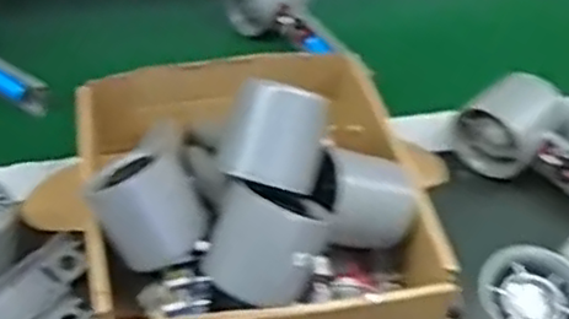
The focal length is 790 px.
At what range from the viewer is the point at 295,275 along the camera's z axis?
43.0cm

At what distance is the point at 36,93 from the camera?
0.62 metres

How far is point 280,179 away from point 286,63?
0.449 ft

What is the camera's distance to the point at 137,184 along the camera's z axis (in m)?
0.42

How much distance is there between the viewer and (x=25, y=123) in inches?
38.82

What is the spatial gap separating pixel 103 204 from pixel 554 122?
325 millimetres

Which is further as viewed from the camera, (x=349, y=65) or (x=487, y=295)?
(x=349, y=65)

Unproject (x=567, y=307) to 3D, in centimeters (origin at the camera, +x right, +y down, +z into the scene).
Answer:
(15.2, 8.1, 46.2)

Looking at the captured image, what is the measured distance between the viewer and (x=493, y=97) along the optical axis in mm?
575

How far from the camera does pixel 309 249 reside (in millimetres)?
429

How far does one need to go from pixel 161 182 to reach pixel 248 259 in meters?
0.07

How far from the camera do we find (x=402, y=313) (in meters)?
0.45

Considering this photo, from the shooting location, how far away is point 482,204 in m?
0.58

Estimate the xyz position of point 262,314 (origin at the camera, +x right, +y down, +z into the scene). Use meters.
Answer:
(-0.012, 0.083, 0.426)

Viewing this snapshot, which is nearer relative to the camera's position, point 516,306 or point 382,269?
point 516,306

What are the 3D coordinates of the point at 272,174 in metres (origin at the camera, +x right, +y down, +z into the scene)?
(-0.007, 0.009, 0.447)

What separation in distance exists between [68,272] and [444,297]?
22.8 centimetres

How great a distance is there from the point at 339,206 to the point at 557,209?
0.21 meters

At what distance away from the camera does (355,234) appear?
0.46 m

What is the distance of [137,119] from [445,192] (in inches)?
8.74
